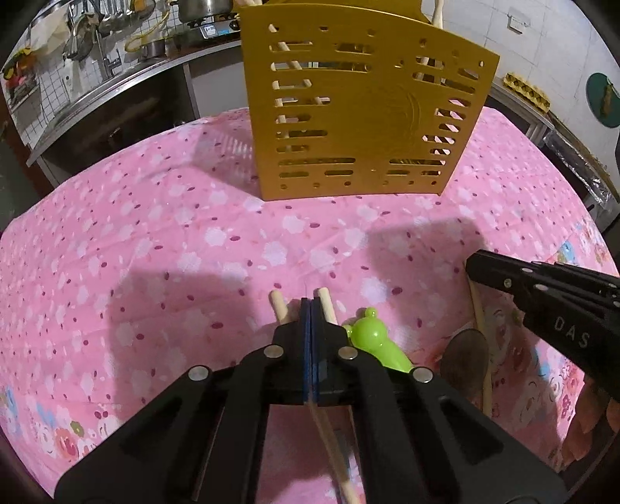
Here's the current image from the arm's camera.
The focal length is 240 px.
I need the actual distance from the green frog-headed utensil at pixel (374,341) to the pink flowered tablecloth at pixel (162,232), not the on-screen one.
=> About 15.1 cm
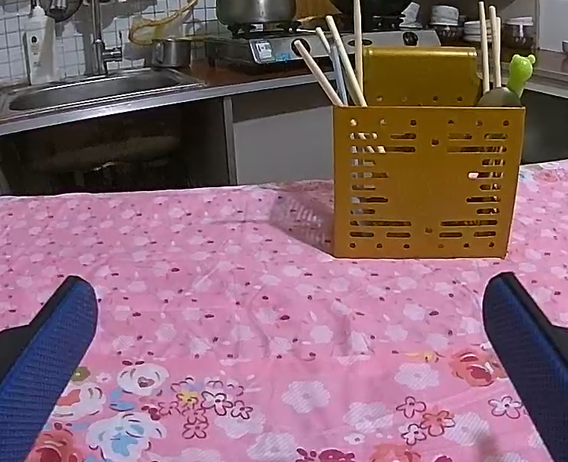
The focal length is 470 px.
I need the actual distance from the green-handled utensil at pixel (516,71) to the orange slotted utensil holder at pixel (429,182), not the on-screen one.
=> About 11.0 cm
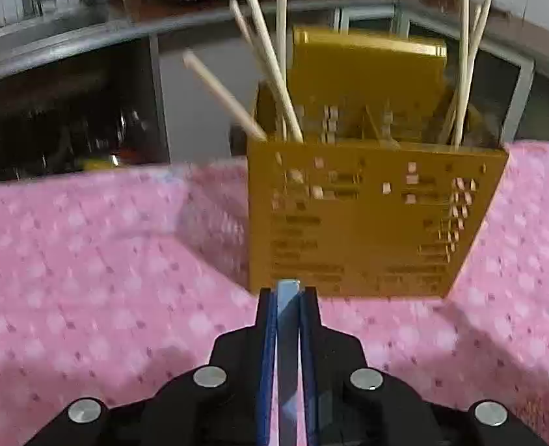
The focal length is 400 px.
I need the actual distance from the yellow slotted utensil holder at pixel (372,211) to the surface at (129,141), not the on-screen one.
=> About 118.1 cm
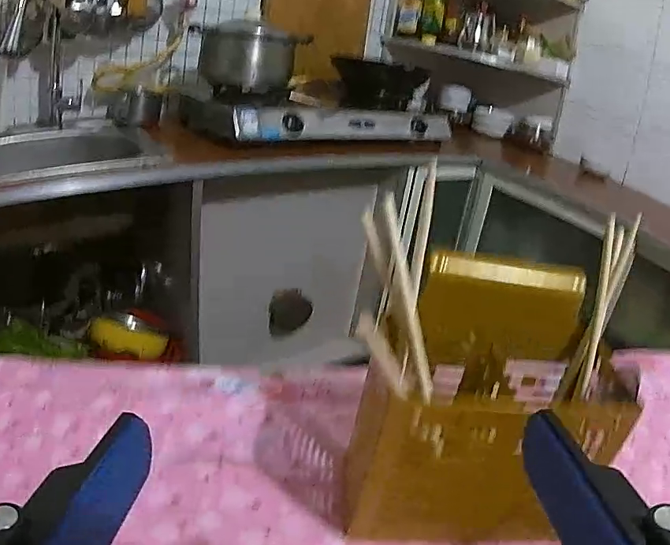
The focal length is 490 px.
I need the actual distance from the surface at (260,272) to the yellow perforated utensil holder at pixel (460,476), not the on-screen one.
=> About 97.0 cm
